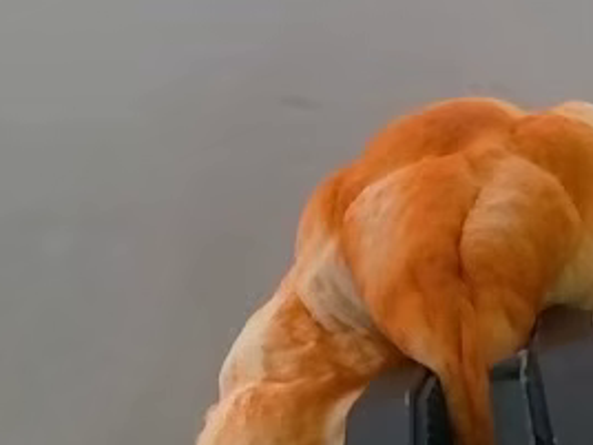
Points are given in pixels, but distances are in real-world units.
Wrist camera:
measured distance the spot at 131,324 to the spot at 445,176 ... 3.5 in
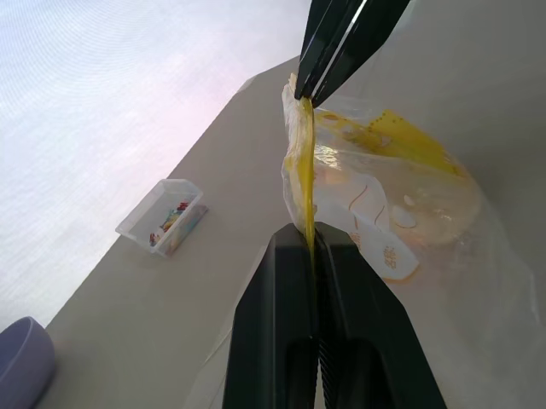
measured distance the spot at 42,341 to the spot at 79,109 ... 19.9 in
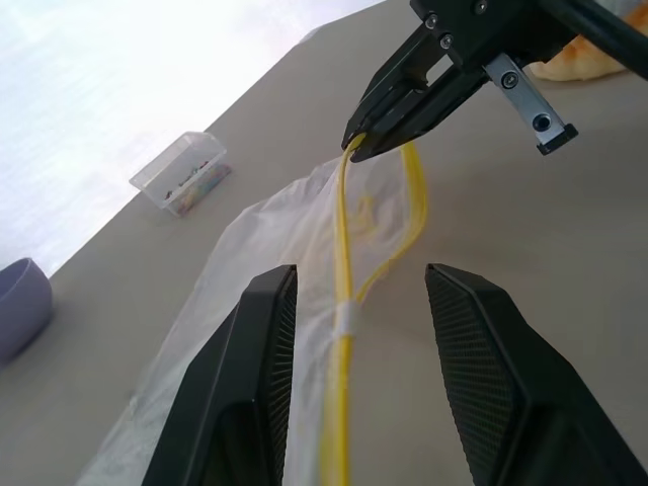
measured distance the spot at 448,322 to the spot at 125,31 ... 33.6 in
